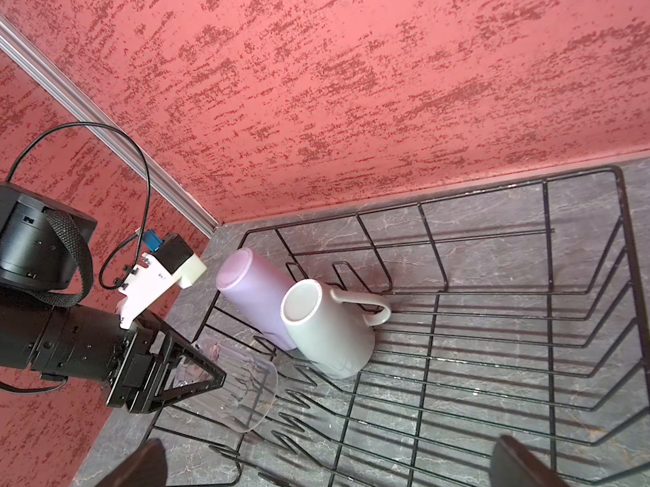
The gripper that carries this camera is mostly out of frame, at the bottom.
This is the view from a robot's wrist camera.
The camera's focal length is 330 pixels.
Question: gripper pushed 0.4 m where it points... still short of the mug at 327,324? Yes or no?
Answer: No.

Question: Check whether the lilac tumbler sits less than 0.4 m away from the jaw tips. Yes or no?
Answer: Yes.

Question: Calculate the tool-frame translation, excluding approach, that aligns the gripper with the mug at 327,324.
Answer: Right: 0.001 m; down: 0.110 m.

